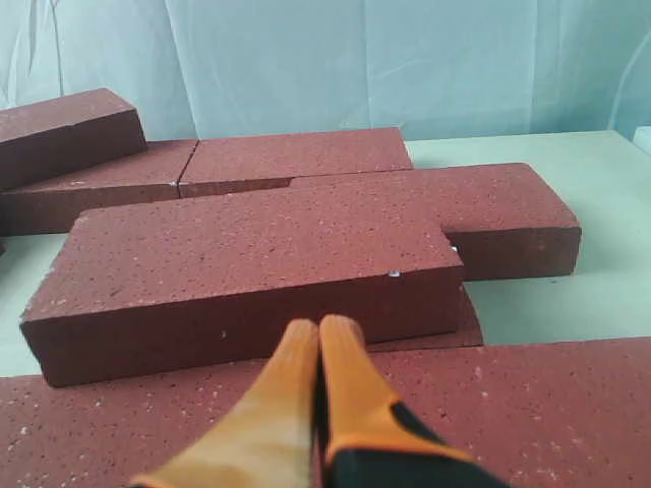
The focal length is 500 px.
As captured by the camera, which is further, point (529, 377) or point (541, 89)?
point (541, 89)

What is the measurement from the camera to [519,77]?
662 millimetres

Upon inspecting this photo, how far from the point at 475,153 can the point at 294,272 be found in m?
0.428

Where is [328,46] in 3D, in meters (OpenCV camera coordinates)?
(0.005, -0.229, 0.648)

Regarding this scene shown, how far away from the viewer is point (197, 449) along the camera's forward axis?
66 millimetres

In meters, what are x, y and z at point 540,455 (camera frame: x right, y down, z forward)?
(0.098, 0.105, 0.230)

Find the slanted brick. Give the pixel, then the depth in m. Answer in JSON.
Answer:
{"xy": [244, 269], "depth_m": 0.282}

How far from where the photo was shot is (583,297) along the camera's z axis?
393 millimetres

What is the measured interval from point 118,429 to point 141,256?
9.6 centimetres

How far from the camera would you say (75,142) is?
529mm

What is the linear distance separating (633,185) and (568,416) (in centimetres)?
38.1

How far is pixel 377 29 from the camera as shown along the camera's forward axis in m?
0.635

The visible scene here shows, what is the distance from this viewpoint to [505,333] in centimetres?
36.5

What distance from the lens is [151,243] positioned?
0.312 m

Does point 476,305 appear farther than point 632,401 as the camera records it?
Yes

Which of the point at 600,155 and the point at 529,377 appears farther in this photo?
the point at 600,155

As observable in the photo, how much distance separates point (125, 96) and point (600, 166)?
0.613 meters

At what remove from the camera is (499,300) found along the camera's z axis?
396 millimetres
